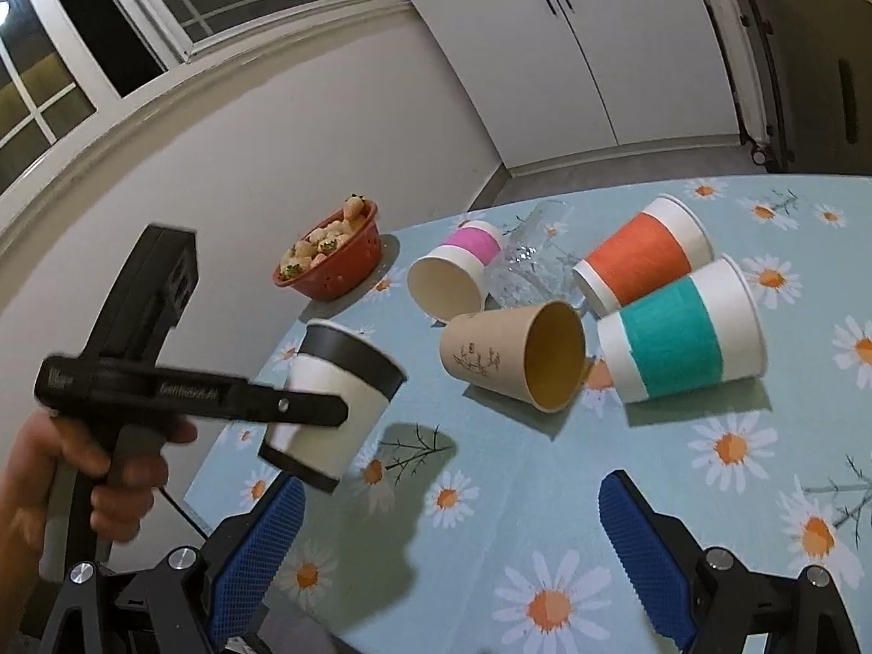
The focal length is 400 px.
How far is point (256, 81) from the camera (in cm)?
70.2
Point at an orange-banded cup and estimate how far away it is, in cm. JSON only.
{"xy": [643, 254], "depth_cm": 23.7}
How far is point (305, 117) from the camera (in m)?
0.842
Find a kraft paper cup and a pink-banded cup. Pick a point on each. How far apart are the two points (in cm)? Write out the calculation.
Kraft paper cup: pixel (513, 352), depth ≈ 23.2 cm
Pink-banded cup: pixel (457, 270), depth ≈ 32.8 cm
Difference across the image ≈ 7.9 cm
Depth difference = 32.8 - 23.2 = 9.6 cm
Total distance = √(difference across the image² + depth difference²) = √(7.9² + 9.6²) = 12.4 cm
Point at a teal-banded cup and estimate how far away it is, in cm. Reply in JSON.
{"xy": [682, 332], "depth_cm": 18.5}
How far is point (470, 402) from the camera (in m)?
0.308
